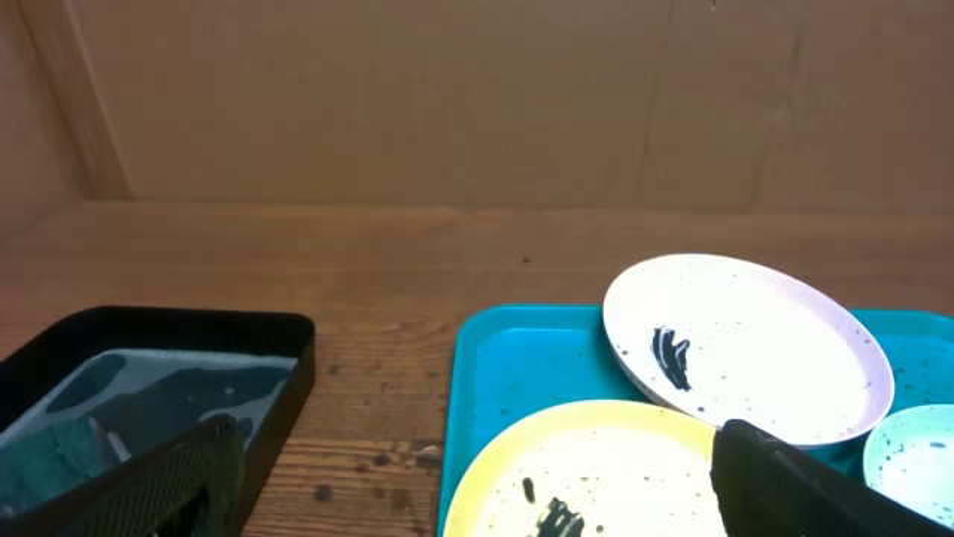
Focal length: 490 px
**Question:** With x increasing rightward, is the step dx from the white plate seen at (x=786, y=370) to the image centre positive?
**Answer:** No.

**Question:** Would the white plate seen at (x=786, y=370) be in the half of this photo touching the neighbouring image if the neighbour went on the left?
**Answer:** No.

